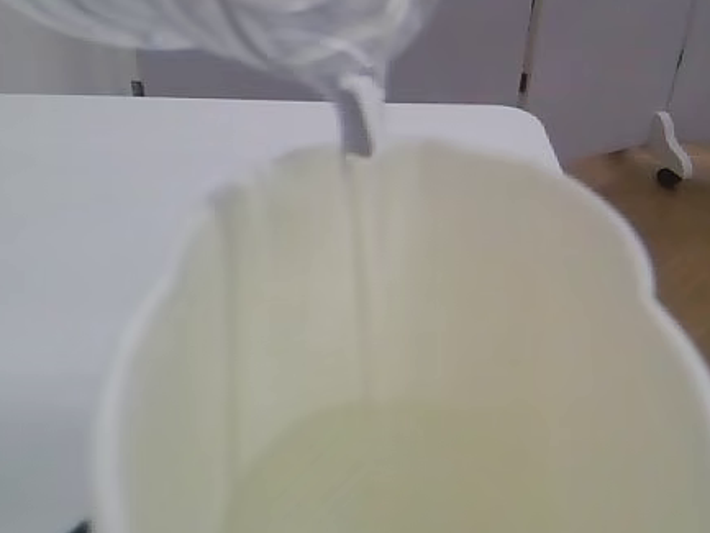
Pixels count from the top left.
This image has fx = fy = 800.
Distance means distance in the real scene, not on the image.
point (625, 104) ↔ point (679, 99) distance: 0.14 m.
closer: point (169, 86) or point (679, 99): Point (169, 86).
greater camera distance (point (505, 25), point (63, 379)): Point (505, 25).
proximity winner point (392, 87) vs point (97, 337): Point (97, 337).
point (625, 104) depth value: 1.87 m.
